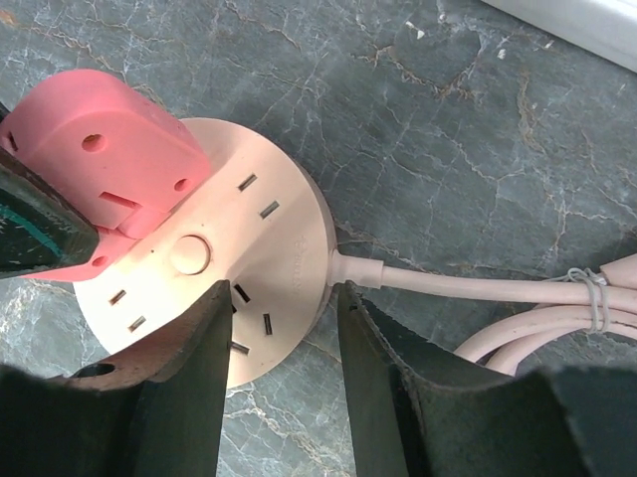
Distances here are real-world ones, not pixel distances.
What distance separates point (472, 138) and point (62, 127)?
0.138 metres

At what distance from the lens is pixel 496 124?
6.51 inches

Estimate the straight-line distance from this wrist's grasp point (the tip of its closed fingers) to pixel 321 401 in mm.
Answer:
57

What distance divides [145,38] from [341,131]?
106mm

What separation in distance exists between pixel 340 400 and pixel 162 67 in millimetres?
167

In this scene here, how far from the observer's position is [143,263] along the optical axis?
0.156 m

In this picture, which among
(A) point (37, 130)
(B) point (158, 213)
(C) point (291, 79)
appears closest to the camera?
(A) point (37, 130)

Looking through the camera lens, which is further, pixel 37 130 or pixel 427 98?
pixel 427 98

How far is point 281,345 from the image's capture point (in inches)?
5.85

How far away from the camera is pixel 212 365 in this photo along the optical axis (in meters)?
0.098

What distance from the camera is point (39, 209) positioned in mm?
97

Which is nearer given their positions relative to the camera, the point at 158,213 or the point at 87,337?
the point at 158,213

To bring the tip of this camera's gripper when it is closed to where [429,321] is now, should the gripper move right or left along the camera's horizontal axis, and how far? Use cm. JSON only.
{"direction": "right", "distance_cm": 5.4}

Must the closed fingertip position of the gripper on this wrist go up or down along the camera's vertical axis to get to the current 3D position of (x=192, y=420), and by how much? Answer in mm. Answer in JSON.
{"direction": "down", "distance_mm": 17}

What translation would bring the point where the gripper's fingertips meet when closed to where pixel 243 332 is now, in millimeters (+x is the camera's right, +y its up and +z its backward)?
(-15, -16, -2)

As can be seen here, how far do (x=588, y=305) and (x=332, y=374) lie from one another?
0.306ft

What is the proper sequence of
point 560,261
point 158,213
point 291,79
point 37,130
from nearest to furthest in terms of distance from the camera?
point 37,130 < point 158,213 < point 560,261 < point 291,79

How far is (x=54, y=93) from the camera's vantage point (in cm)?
9.7

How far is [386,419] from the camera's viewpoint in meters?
0.070

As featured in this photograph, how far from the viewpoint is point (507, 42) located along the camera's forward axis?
0.543 ft

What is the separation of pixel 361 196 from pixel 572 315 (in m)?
0.083

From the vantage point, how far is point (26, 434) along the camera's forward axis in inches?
1.36

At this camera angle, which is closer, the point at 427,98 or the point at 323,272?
the point at 323,272

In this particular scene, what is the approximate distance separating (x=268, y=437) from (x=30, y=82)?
0.686 ft

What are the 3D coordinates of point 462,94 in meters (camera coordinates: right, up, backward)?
(0.055, 0.055, -0.168)

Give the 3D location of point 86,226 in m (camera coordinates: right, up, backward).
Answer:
(-0.065, 0.003, -0.115)

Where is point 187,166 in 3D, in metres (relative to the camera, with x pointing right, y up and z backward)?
(-0.040, 0.022, -0.129)
